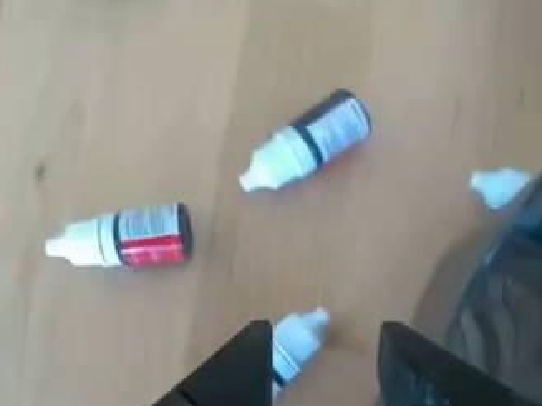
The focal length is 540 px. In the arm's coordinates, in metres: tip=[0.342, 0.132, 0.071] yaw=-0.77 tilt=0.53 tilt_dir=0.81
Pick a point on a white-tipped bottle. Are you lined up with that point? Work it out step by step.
White-tipped bottle: pixel (299, 335)
Going straight down, the gripper lands at: (310, 357)
Error right in the picture ≈ -0.003 m
Error up in the picture ≈ 0.007 m
Picture right, in the arm's axes = (cos(yaw), sin(yaw)) = (cos(-0.77), sin(-0.77)) = (0.718, -0.696)
Picture up, in the arm's axes = (-sin(yaw), cos(yaw)) = (0.696, 0.718)
Move = error right × picture right + error up × picture up = -0.003 × (0.718, -0.696) + 0.007 × (0.696, 0.718) = (0.003, 0.007) m
Goal = tip + move = (0.342, 0.132) + (0.003, 0.007) = (0.345, 0.139) m
Length of the move = √(0.003² + 0.007²) = 0.008 m
Lined up (within 0.02 m)? 0.008 < 0.02, so yes
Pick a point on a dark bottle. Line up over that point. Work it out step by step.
Dark bottle: pixel (310, 136)
Going straight down, the gripper lands at: (310, 357)
Error right in the picture ≈ 0.001 m
Error up in the picture ≈ 0.072 m
Picture right, in the arm's axes = (cos(yaw), sin(yaw)) = (cos(-0.77), sin(-0.77)) = (0.718, -0.696)
Picture up, in the arm's axes = (-sin(yaw), cos(yaw)) = (0.696, 0.718)
Move = error right × picture right + error up × picture up = 0.001 × (0.718, -0.696) + 0.072 × (0.696, 0.718) = (0.051, 0.051) m
Goal = tip + move = (0.342, 0.132) + (0.051, 0.051) = (0.393, 0.183) m
Length of the move = √(0.051² + 0.051²) = 0.072 m
Lined up to begin with (within 0.02 m)? 0.072 ≥ 0.02, so no
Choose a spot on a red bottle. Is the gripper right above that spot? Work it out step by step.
Red bottle: pixel (126, 237)
Going straight down, the gripper lands at: (310, 357)
Error right in the picture ≈ -0.059 m
Error up in the picture ≈ 0.038 m
Picture right, in the arm's axes = (cos(yaw), sin(yaw)) = (cos(-0.77), sin(-0.77)) = (0.718, -0.696)
Picture up, in the arm's axes = (-sin(yaw), cos(yaw)) = (0.696, 0.718)
Move = error right × picture right + error up × picture up = -0.059 × (0.718, -0.696) + 0.038 × (0.696, 0.718) = (-0.016, 0.068) m
Goal = tip + move = (0.342, 0.132) + (-0.016, 0.068) = (0.326, 0.200) m
Length of the move = √((-0.016)² + 0.068²) = 0.070 m
Lined up (within 0.02 m)? 0.070 ≥ 0.02, so no
